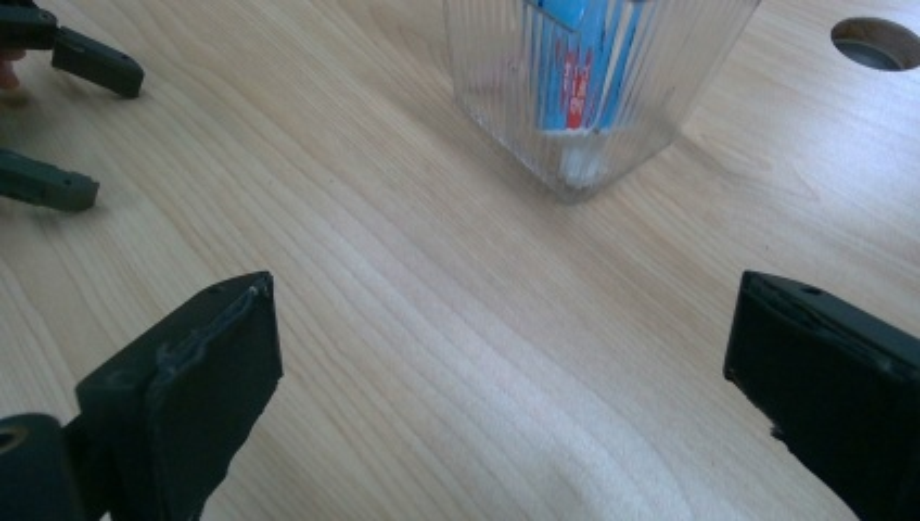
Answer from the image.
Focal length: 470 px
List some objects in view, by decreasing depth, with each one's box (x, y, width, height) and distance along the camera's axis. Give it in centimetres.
1. clear plastic container: [445, 0, 314, 202], 17.4 cm
2. blue packet: [527, 0, 85, 130], 16.2 cm

